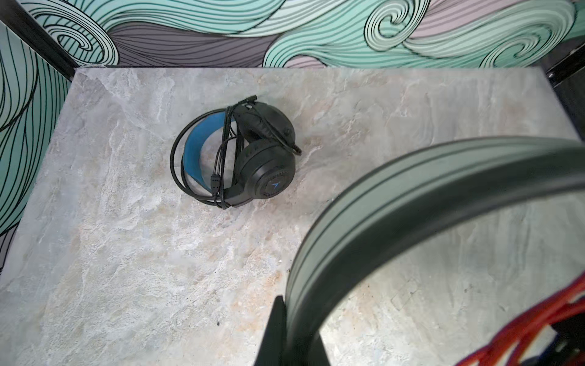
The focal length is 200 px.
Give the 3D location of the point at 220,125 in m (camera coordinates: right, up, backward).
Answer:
(-0.135, 0.117, -0.410)

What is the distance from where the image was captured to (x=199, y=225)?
364 millimetres

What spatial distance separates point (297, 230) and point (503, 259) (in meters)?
0.369

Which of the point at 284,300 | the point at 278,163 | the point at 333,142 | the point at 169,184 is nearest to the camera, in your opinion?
the point at 284,300

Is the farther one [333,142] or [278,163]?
[333,142]

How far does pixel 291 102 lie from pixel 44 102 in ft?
1.754

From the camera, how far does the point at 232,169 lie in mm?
400

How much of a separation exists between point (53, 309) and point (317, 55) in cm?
66.1

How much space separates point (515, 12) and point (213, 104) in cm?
64.5

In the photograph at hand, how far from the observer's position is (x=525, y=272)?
1.171 feet

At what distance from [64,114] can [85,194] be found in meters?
0.190

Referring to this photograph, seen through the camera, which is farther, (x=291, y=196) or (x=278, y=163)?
(x=291, y=196)

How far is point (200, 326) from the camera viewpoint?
31.6 cm

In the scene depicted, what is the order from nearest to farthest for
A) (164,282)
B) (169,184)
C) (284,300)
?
(284,300)
(164,282)
(169,184)

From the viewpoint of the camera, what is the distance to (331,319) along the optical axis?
325mm

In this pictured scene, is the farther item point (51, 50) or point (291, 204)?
point (51, 50)

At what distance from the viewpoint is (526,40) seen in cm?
46.9

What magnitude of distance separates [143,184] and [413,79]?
24.65 inches

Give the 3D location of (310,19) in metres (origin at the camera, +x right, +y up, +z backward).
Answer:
(0.046, 0.323, -0.420)

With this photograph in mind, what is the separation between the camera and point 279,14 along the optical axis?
410 mm

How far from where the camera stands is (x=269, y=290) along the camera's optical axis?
33.5 centimetres

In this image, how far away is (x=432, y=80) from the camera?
0.488 meters

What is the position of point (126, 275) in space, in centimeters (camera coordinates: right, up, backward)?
(-26.4, -13.3, -33.5)
